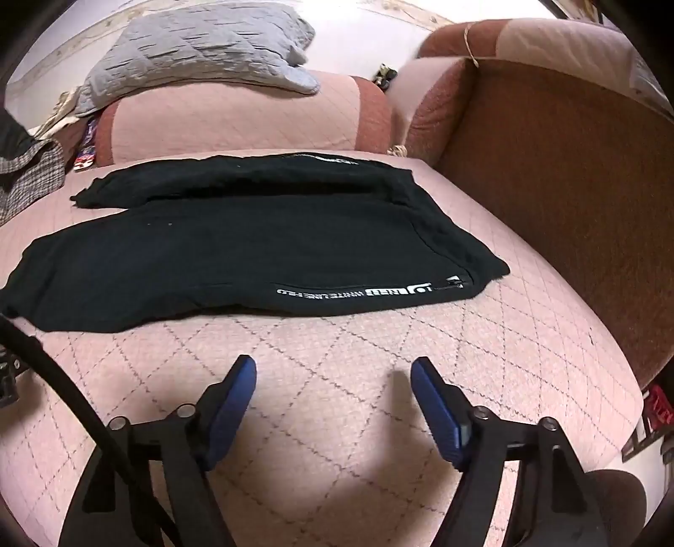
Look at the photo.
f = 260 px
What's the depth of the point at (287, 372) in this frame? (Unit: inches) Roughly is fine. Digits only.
5
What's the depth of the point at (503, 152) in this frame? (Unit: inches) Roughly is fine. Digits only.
17
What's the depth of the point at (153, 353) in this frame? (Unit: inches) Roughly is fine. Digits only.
5
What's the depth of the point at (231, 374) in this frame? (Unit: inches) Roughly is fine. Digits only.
4
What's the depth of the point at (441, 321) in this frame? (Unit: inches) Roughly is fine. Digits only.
7
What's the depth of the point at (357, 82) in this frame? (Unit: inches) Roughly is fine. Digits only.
21
